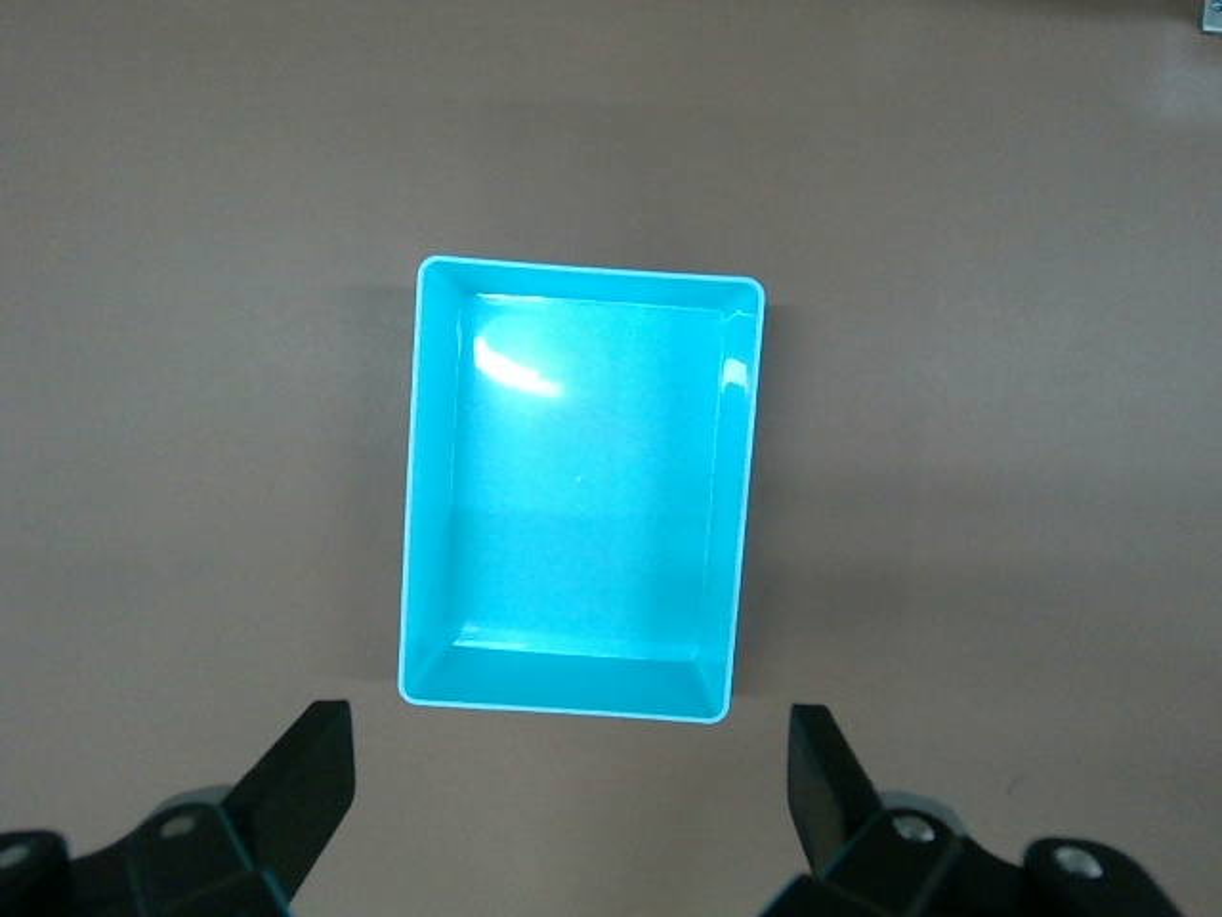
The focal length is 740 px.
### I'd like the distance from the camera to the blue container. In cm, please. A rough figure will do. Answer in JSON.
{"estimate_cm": 62}

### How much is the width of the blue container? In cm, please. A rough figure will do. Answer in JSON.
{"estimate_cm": 25}

